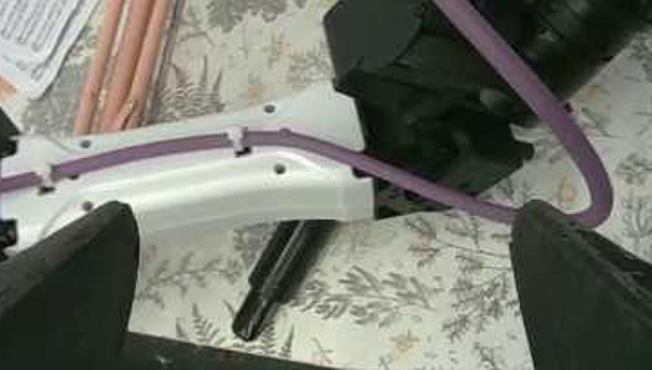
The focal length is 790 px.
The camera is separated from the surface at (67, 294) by four inches.
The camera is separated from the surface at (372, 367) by nineteen inches.
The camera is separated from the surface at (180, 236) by sixteen inches.
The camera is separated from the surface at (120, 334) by six inches.
